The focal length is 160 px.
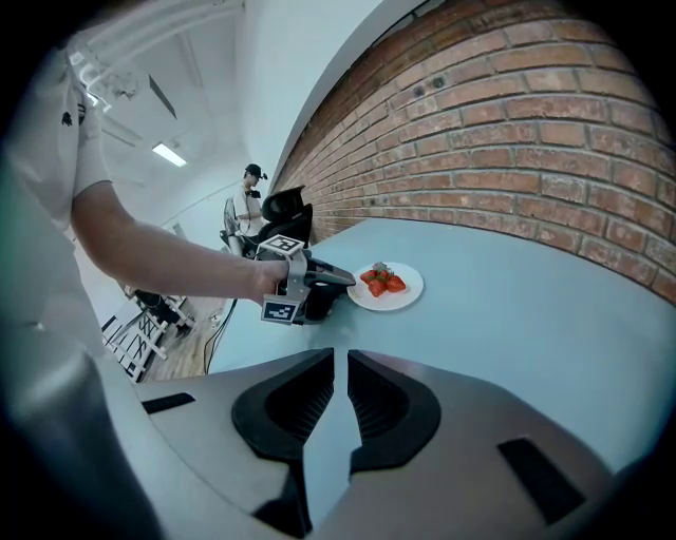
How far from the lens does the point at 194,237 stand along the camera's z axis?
3.131m

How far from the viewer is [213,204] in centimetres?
312.6

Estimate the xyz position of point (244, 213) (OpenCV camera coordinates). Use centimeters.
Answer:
(-100.1, -60.3, 148.7)

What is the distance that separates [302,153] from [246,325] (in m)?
1.294

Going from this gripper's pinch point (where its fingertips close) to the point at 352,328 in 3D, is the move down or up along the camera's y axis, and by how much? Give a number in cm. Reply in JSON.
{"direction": "down", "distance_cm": 4.2}

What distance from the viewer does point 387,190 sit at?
612 mm

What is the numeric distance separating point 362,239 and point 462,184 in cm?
36.8

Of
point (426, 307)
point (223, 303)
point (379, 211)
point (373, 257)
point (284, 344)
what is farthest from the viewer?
point (223, 303)

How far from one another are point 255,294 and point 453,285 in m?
0.331

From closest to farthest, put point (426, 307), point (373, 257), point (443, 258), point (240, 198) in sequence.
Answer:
point (426, 307)
point (443, 258)
point (373, 257)
point (240, 198)

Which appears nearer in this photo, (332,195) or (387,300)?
(387,300)

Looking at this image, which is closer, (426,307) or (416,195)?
(426,307)

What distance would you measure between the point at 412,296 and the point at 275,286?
22.4 cm

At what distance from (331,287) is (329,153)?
87.8 centimetres

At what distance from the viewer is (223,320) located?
0.418 metres

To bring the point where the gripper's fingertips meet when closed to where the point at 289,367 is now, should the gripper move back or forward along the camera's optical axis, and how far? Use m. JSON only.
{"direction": "back", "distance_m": 0.029}

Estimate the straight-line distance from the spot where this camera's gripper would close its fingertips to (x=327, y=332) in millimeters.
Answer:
163

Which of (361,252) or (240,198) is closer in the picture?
(361,252)

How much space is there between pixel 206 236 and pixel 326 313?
4.553m

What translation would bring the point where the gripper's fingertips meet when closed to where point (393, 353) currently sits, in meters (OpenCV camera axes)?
(0.078, 0.057, 0.083)

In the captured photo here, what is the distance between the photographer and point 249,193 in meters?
1.506

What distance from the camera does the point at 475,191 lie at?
0.324 metres

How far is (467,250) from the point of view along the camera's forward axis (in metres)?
0.311

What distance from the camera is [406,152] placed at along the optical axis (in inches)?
17.34

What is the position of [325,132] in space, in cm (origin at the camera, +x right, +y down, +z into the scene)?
(-7.4, -76.5, 71.5)

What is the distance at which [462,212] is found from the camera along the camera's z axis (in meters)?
0.390

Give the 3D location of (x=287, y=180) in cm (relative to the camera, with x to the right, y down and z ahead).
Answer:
(-65.5, -114.4, 181.9)
